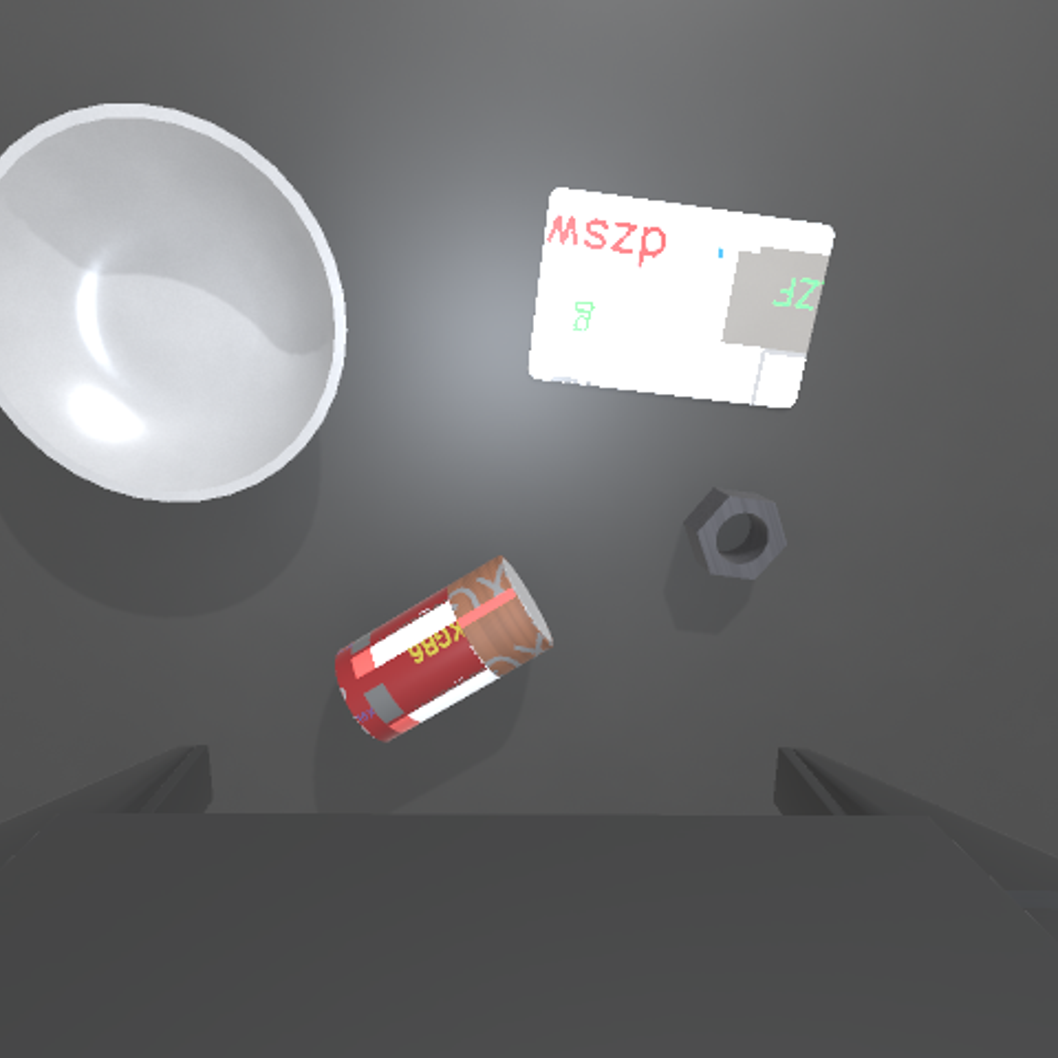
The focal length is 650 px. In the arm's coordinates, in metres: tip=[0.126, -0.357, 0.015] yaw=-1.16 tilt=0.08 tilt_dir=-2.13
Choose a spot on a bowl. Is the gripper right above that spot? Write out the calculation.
Bowl: at (150, 303)
Where the gripper would land: (482, 623)
Error right in the picture ≈ -0.096 m
Error up in the picture ≈ 0.089 m
Picture right, in the arm's axes = (cos(yaw), sin(yaw)) = (cos(-1.16), sin(-1.16)) = (0.399, -0.917)
Picture up, in the arm's axes = (-sin(yaw), cos(yaw)) = (0.917, 0.399)
Move = error right × picture right + error up × picture up = -0.096 × (0.399, -0.917) + 0.089 × (0.917, 0.399) = (0.043, 0.124) m
Target = tip + move = (0.126, -0.357) + (0.043, 0.124) = (0.169, -0.233) m
Distance to move = √(0.043² + 0.124²) = 0.131 m
Lined up (within 0.02 m)? 0.131 ≥ 0.02, so no
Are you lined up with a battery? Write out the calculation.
Battery: at (441, 651)
Where the gripper would land: (482, 623)
Error right in the picture ≈ -0.012 m
Error up in the picture ≈ -0.009 m
Picture right, in the arm's axes = (cos(yaw), sin(yaw)) = (cos(-1.16), sin(-1.16)) = (0.399, -0.917)
Picture up, in the arm's axes = (-sin(yaw), cos(yaw)) = (0.917, 0.399)
Move = error right × picture right + error up × picture up = -0.012 × (0.399, -0.917) + (-0.009) × (0.917, 0.399) = (-0.013, 0.007) m
Target = tip + move = (0.126, -0.357) + (-0.013, 0.007) = (0.113, -0.350) m
Distance to move = √((-0.013)² + 0.007²) = 0.015 m
Lined up (within 0.02 m)? 0.015 < 0.02, so yes
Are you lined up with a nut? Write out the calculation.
Nut: at (754, 543)
Where the gripper would land: (482, 623)
Error right in the picture ≈ 0.090 m
Error up in the picture ≈ 0.015 m
Picture right, in the arm's axes = (cos(yaw), sin(yaw)) = (cos(-1.16), sin(-1.16)) = (0.399, -0.917)
Picture up, in the arm's axes = (-sin(yaw), cos(yaw)) = (0.917, 0.399)
Move = error right × picture right + error up × picture up = 0.090 × (0.399, -0.917) + 0.015 × (0.917, 0.399) = (0.050, -0.077) m
Target = tip + move = (0.126, -0.357) + (0.050, -0.077) = (0.176, -0.434) m
Distance to move = √(0.050² + (-0.077)²) = 0.092 m
Lined up (within 0.02 m)? 0.092 ≥ 0.02, so no
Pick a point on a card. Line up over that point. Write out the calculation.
Card: at (675, 298)
Where the gripper would land: (482, 623)
Error right in the picture ≈ 0.059 m
Error up in the picture ≈ 0.092 m
Picture right, in the arm's axes = (cos(yaw), sin(yaw)) = (cos(-1.16), sin(-1.16)) = (0.399, -0.917)
Picture up, in the arm's axes = (-sin(yaw), cos(yaw)) = (0.917, 0.399)
Move = error right × picture right + error up × picture up = 0.059 × (0.399, -0.917) + 0.092 × (0.917, 0.399) = (0.108, -0.017) m
Target = tip + move = (0.126, -0.357) + (0.108, -0.017) = (0.234, -0.374) m
Distance to move = √(0.108² + (-0.017)²) = 0.109 m
Lined up to begin with (within 0.02 m)? 0.109 ≥ 0.02, so no
